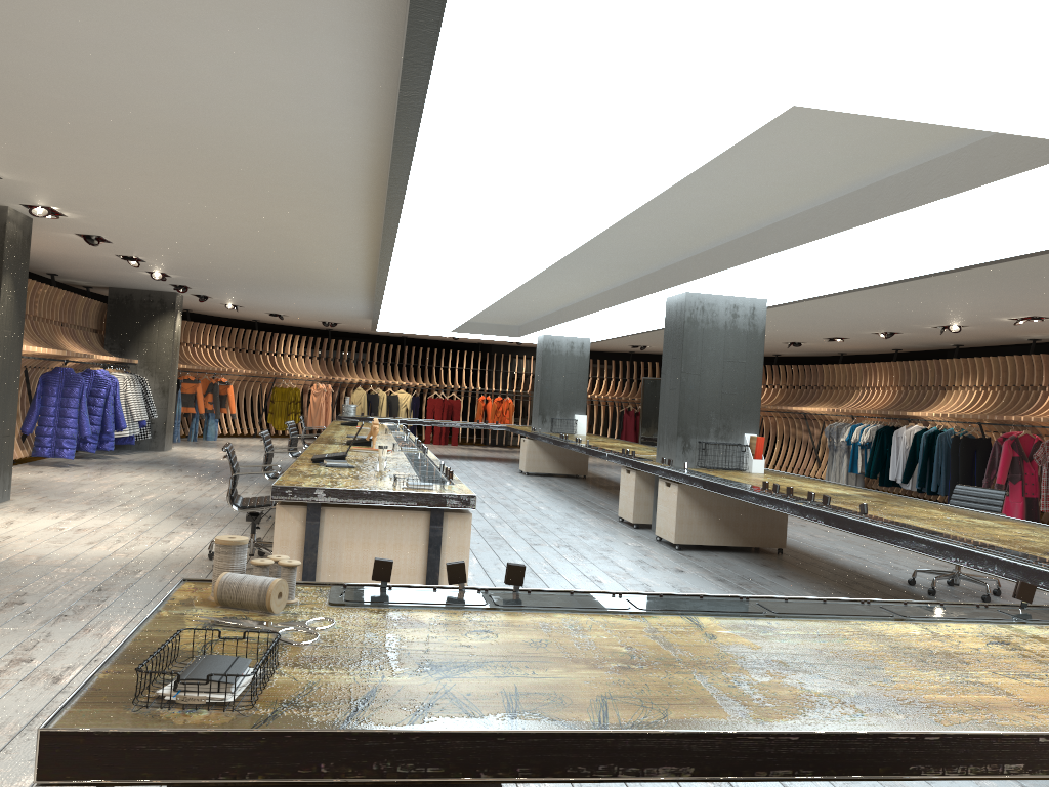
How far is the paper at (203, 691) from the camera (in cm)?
171.8
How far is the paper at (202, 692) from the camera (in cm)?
171.8
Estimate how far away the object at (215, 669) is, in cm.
172.1
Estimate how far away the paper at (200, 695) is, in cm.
171.8
